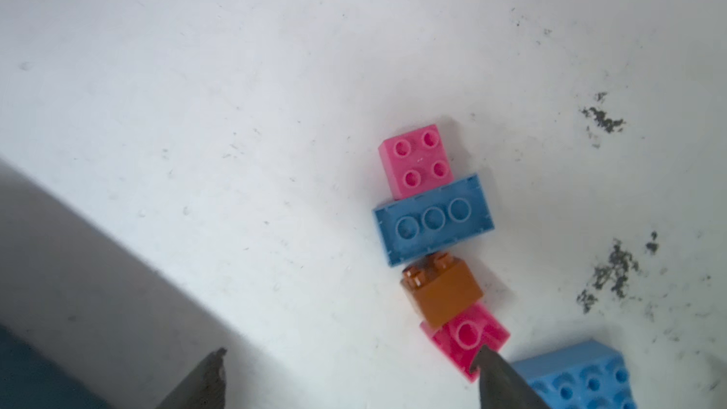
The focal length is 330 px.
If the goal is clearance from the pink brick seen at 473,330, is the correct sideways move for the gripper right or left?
left
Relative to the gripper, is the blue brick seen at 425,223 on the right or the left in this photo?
right
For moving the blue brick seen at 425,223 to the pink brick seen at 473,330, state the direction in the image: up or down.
down
